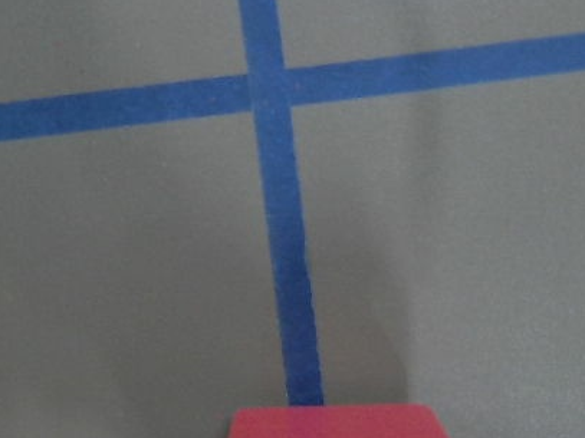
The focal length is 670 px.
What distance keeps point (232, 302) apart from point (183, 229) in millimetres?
24

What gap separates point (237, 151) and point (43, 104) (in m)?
0.053

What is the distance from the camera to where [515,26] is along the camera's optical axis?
176mm

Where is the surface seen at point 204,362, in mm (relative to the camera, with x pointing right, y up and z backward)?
(-24, -39, -184)

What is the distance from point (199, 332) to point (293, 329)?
0.026 metres

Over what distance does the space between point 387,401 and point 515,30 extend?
106 millimetres

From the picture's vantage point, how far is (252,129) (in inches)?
7.01

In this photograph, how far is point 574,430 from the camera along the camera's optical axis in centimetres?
18.7

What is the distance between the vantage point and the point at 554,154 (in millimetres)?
179

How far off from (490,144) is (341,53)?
0.154 ft

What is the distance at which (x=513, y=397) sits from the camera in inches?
7.33

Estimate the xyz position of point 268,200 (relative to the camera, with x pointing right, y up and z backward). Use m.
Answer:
(-0.007, 0.005, -0.180)

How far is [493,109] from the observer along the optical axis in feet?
0.584

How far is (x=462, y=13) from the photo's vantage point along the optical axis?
17.5cm

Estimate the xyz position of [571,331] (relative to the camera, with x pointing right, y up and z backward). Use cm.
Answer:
(7.7, -3.1, -18.4)

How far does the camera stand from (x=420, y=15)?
0.175 meters

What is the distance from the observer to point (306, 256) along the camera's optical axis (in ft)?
0.596

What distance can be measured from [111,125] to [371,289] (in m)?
0.083
